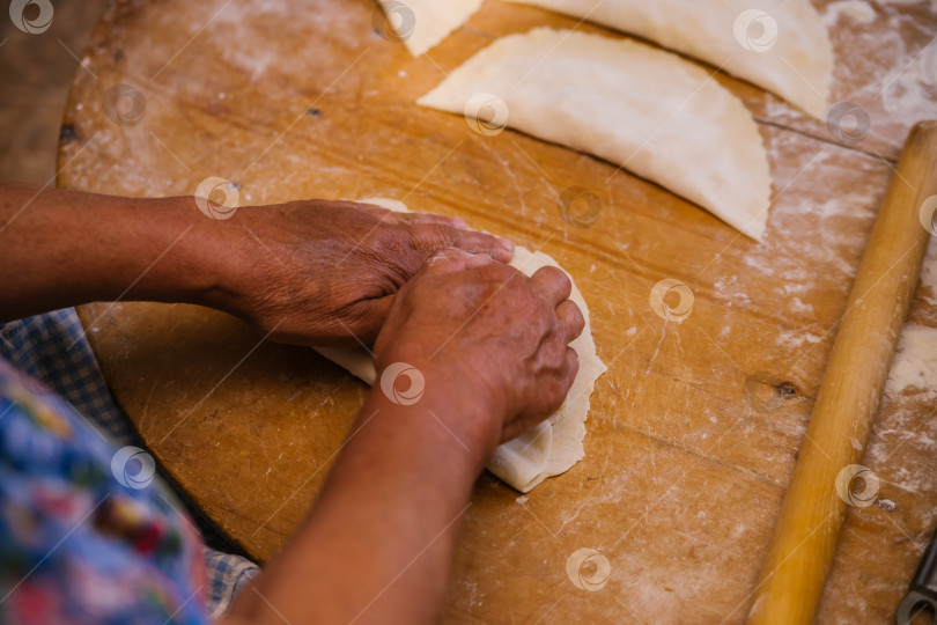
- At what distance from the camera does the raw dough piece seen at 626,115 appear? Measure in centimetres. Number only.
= 49.7
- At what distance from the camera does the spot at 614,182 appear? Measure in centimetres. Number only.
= 48.5
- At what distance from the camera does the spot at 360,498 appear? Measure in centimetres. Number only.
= 30.9
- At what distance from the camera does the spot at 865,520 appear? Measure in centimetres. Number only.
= 38.4
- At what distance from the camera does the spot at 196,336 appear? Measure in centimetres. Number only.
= 43.9
